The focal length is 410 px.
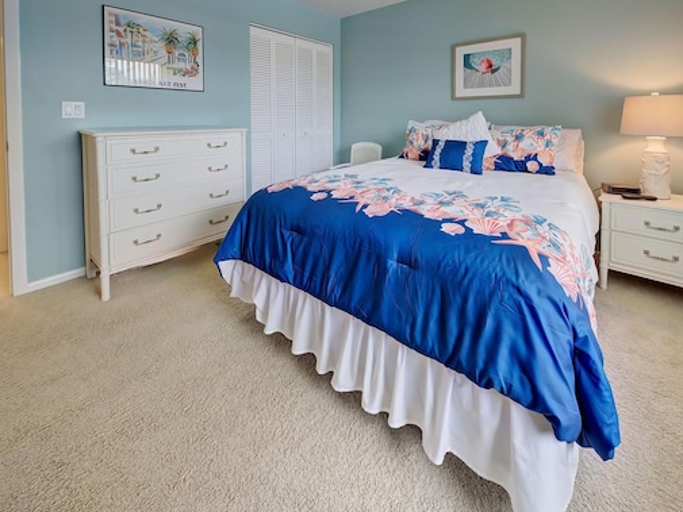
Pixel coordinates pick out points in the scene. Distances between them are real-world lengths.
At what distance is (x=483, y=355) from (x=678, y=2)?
122 inches

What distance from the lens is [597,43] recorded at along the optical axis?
2.95m

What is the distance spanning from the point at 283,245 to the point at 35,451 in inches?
45.1

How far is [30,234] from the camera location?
289 centimetres

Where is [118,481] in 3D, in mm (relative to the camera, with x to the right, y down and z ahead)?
(-699, 713, 1391)

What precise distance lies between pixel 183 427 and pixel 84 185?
2169 mm

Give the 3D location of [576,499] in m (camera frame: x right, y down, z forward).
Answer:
(0.72, 0.74, 1.22)

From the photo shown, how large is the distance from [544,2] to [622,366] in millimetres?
2916

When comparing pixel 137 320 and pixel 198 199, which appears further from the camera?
pixel 198 199

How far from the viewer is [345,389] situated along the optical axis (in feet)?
5.56

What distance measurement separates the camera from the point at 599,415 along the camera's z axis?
1025 mm

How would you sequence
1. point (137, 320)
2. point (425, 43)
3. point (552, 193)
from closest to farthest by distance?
point (552, 193) → point (137, 320) → point (425, 43)

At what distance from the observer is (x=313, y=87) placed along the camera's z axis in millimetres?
4601

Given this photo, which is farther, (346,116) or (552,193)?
(346,116)

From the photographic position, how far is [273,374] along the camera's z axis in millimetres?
1940

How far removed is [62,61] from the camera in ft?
9.27

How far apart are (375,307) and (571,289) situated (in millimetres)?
649

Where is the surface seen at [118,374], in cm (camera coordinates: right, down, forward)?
(-100, 54, 197)

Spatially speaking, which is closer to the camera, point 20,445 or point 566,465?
point 566,465

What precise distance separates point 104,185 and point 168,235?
1.74ft

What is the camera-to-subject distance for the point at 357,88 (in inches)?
187

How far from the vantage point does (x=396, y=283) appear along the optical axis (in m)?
1.43

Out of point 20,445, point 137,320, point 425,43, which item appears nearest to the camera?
point 20,445
